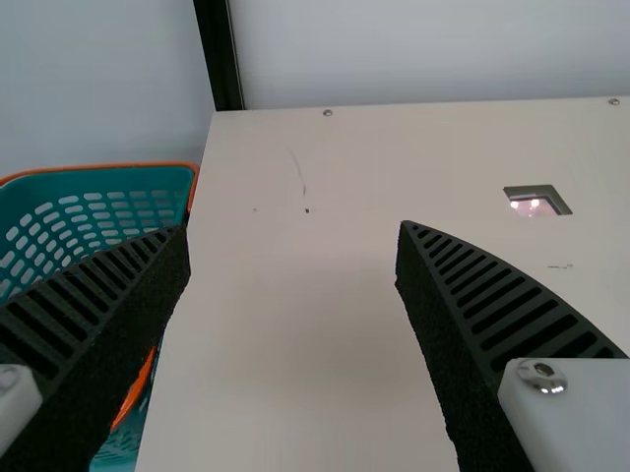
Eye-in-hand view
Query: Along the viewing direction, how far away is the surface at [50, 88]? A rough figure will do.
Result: 57 cm from the camera.
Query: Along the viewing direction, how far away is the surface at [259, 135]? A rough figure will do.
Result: 52 cm from the camera.
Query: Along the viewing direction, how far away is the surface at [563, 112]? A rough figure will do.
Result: 56 cm from the camera.
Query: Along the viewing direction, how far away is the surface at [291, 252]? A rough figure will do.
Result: 39 cm from the camera.
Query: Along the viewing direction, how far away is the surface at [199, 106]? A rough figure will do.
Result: 61 cm from the camera.
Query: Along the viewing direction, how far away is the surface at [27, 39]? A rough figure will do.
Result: 52 cm from the camera.
